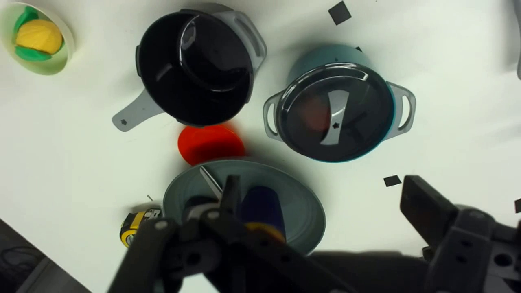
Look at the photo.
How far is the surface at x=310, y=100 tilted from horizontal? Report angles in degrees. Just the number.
6
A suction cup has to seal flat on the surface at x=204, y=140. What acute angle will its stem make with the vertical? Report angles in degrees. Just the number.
3
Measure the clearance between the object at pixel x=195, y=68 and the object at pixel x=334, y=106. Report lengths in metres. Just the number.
0.02
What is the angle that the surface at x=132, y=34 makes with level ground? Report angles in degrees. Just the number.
0
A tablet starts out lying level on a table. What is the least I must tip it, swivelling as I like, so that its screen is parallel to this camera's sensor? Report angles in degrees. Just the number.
33
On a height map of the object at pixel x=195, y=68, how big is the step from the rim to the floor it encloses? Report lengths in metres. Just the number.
0.08
